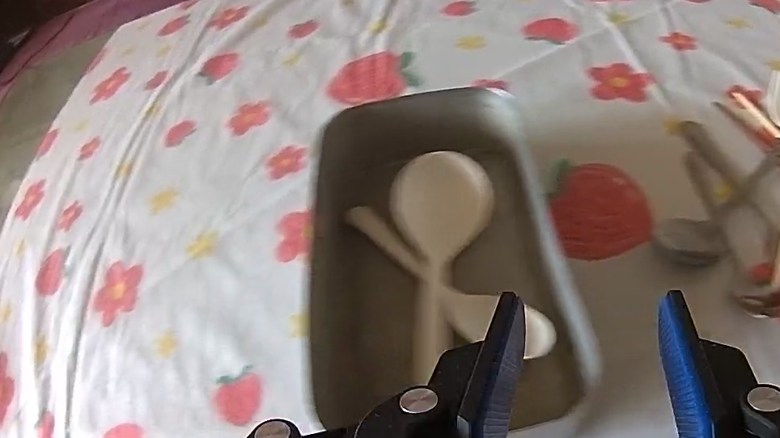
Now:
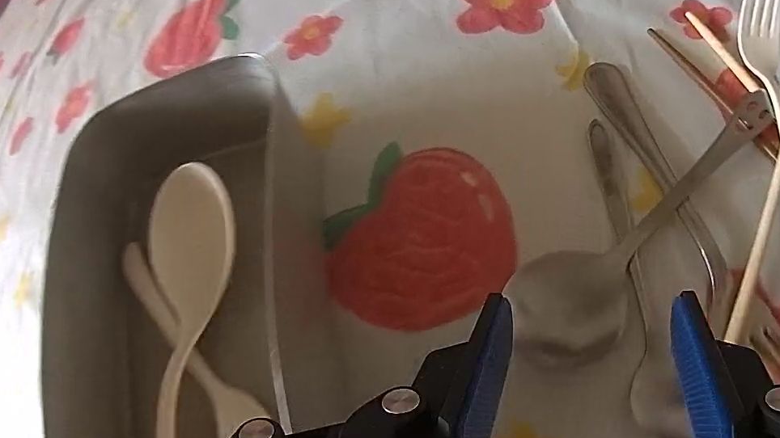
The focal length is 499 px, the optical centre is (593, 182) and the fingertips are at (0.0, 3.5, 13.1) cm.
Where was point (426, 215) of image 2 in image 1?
[594, 199]
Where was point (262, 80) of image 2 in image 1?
[498, 105]
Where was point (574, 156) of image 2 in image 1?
[678, 170]
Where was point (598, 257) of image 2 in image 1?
[701, 222]
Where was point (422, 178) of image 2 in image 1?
[588, 180]
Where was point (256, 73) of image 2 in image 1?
[492, 100]
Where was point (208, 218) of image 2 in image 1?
[463, 187]
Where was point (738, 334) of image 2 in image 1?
out of view
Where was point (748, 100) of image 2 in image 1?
[777, 142]
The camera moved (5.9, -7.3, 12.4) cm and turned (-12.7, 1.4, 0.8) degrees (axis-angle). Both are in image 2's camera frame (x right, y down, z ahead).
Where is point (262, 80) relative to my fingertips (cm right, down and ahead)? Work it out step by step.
Same point in image 1: (498, 105)
Lens distortion: too large to triangulate
Depth by eye ≈ 15.8 cm
Right of the camera ≈ -12.7 cm
Down from the camera ≈ -3.9 cm
From the fingertips = (right, down, depth) - fingertips = (-12.7, -3.9, 15.8) - (0.0, 3.5, 13.1) = (-12.7, -7.4, 2.7) cm
Between the fingers? no
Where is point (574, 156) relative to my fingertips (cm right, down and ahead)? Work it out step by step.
Same point in image 1: (678, 170)
Lens distortion: small
Without the rotation = (678, 170) rotated by (12.7, -1.4, -0.8) degrees = (667, 56)
Shift in y = 56 - 156 = -100 px
Pixels from centre = 56 - 182 = -126 px
Depth = (focal length · move down - pixels from centre · move ahead) / shift = (499 · (-7.3) - (-126) · 12.4) / (-100) = (-3642.7 - (-1562.4)) / (-100) = -2080.3 / (-100) = 20.8 cm
Right of the camera = (x - centre x) · depth / focal length = (574 - 593) · 20.8 / 499 = -0.8 cm
Down from the camera = (y - centre y) · depth / focal length = (156 - 182) · 20.8 / 499 = -1.1 cm
From the fingertips = (right, down, depth) - fingertips = (-0.8, -1.1, 20.8) - (0.0, 3.5, 13.1) = (-0.8, -4.6, 7.7) cm
Between the fingers? no
